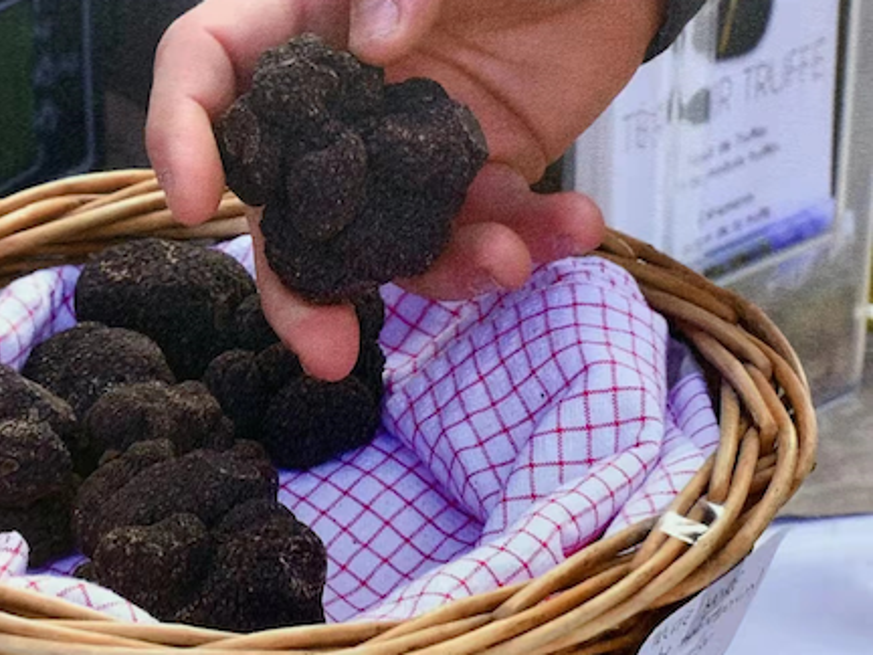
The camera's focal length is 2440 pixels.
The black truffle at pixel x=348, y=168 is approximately 63 mm in width.
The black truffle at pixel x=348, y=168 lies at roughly 609 mm from the camera.
